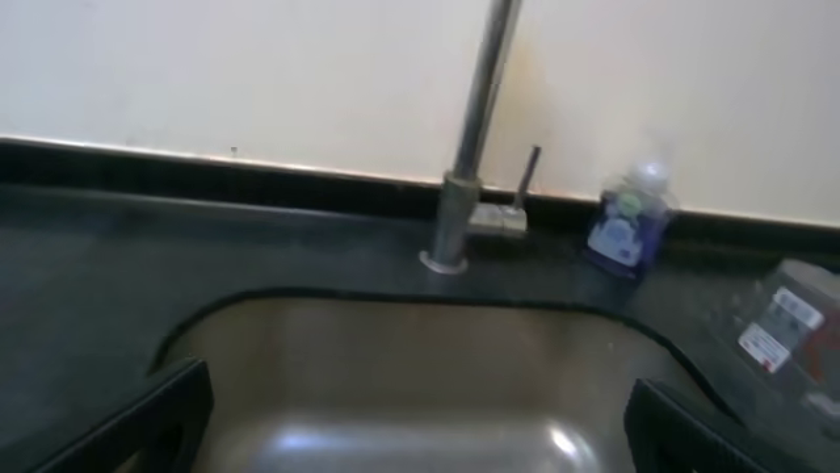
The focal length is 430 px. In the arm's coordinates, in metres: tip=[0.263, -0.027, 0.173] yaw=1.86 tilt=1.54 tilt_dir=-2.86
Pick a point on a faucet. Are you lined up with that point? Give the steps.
Faucet: at (479, 118)
Going straight down, the gripper lands: below the picture
Error right in the picture ≈ 0.045 m
Error up in the picture ≈ 0.285 m
Picture right, in the arm's axes = (cos(yaw), sin(yaw)) = (cos(1.86), sin(1.86)) = (-0.285, 0.958)
Picture up, in the arm's axes = (-sin(yaw), cos(yaw)) = (-0.958, -0.285)
Move = error right * picture right + error up * picture up = 0.045 * (-0.285, 0.958) + 0.285 * (-0.958, -0.285) = (-0.286, -0.038) m
New position = tip + move = (0.263, -0.027) + (-0.286, -0.038) = (-0.023, -0.065) m
Length of the move = sqrt((-0.286)^2 + (-0.038)^2) = 0.289 m
Lined up (within 0.02 m)? 0.289 >= 0.02, so no
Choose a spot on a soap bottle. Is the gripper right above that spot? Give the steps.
Soap bottle: at (628, 216)
Going straight down, the gripper lands: below the picture
Error right in the picture ≈ 0.218 m
Error up in the picture ≈ 0.323 m
Picture right, in the arm's axes = (cos(yaw), sin(yaw)) = (cos(1.86), sin(1.86)) = (-0.285, 0.958)
Picture up, in the arm's axes = (-sin(yaw), cos(yaw)) = (-0.958, -0.285)
Move = error right * picture right + error up * picture up = 0.218 * (-0.285, 0.958) + 0.323 * (-0.958, -0.285) = (-0.372, 0.117) m
New position = tip + move = (0.263, -0.027) + (-0.372, 0.117) = (-0.109, 0.090) m
Length of the move = sqrt((-0.372)^2 + 0.117^2) = 0.390 m
Lined up (within 0.02 m)? 0.390 >= 0.02, so no
